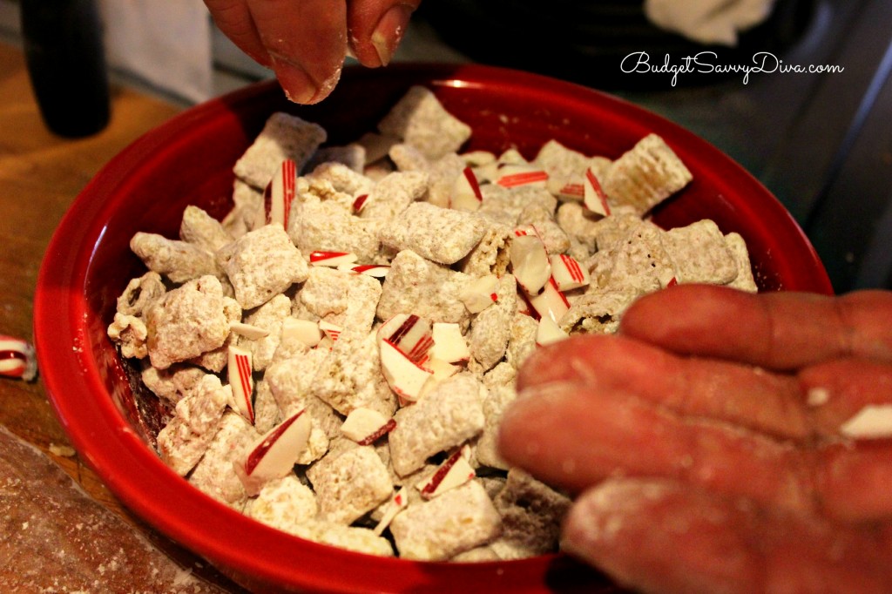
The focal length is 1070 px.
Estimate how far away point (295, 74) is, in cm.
26.9
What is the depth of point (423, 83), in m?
0.34
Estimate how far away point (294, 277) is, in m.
0.27
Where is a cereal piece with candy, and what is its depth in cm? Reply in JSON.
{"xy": [447, 524], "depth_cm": 22.8}
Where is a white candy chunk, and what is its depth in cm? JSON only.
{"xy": [273, 453], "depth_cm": 23.8}
